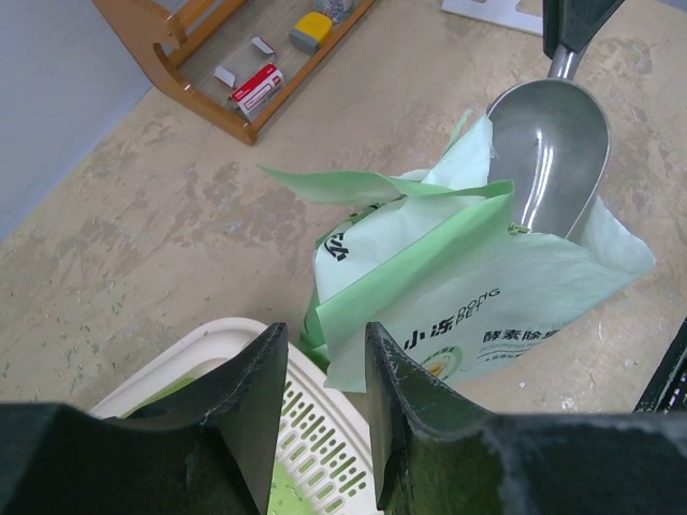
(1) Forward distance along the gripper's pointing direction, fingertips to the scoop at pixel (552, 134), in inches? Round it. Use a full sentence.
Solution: The forward distance from the fingertips along the tool axis to the scoop at pixel (552, 134) is 6in.
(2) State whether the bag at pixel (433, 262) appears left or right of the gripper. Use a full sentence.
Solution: The bag at pixel (433, 262) lies to the gripper's right.
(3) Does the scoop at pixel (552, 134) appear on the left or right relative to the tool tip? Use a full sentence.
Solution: Relative to my fingers, the scoop at pixel (552, 134) is on my right.
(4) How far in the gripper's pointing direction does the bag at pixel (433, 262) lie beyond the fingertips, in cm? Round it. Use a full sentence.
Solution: The forward distance from the fingertips along the tool axis to the bag at pixel (433, 262) is 4cm.
